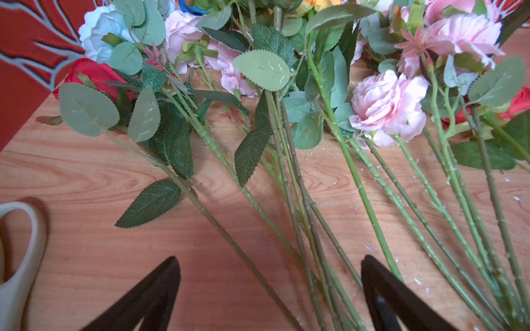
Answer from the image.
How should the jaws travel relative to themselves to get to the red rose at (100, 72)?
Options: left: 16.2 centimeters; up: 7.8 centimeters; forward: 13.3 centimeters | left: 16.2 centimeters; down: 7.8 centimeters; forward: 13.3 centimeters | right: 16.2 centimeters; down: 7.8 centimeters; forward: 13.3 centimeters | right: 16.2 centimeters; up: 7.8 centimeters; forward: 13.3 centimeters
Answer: left: 16.2 centimeters; up: 7.8 centimeters; forward: 13.3 centimeters
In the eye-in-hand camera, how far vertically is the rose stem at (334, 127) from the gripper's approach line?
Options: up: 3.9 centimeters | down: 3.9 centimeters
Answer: up: 3.9 centimeters
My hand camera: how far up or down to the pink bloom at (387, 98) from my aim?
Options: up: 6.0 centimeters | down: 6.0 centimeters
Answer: up: 6.0 centimeters
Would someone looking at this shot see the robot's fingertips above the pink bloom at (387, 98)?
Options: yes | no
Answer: no
